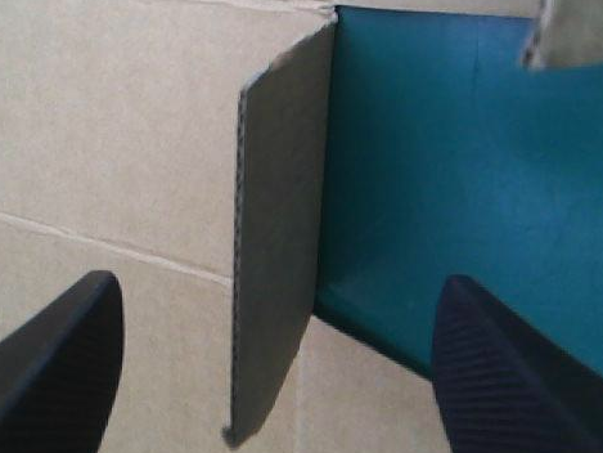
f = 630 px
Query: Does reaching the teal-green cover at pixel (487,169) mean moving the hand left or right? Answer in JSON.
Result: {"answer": "right"}
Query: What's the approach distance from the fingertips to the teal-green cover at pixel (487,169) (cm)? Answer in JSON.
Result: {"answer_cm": 6.2}
